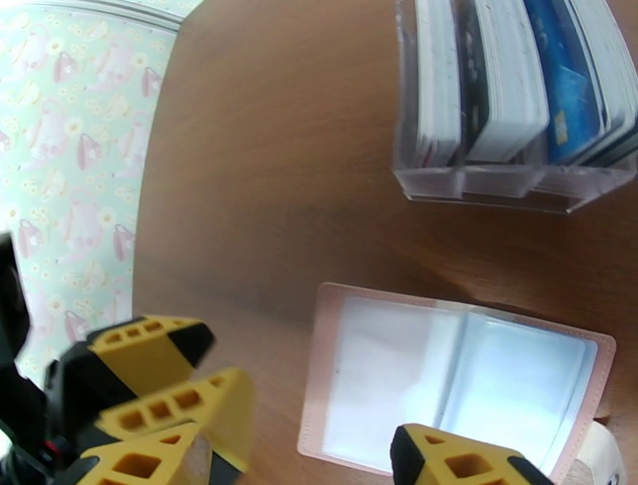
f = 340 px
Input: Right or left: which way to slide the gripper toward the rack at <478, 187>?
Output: Right
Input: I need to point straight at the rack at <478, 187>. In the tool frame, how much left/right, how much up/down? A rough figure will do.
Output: Right: 3 inches, then up: 2 inches
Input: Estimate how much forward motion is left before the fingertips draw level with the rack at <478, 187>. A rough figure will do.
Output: Around 3 inches
